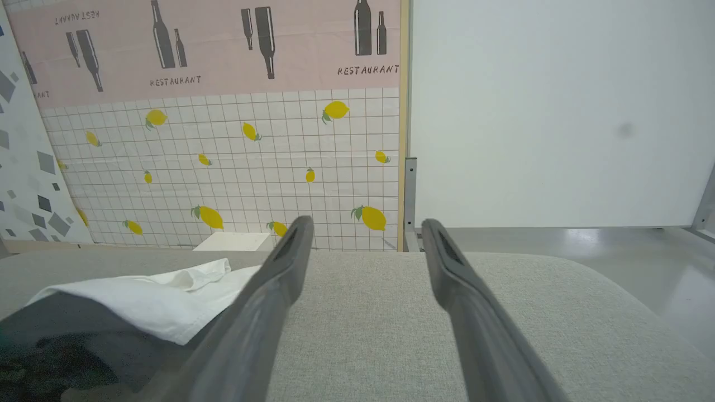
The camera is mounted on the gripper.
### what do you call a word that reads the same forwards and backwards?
a palindrome

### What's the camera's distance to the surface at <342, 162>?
approx. 0.900 meters

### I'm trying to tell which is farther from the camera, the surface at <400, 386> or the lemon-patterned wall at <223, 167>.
the lemon-patterned wall at <223, 167>

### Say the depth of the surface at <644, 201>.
approx. 1.044 meters

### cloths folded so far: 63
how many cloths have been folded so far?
63 cloths have been folded so far.

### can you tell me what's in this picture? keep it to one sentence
two gripper fingers reach over a grey fabric-like surface with crumpled white and dark cloth on the left, in front of a backdrop printed with lemons and bottles and a plain white panel on the right.

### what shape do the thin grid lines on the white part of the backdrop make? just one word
squares

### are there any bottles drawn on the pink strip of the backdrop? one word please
yes

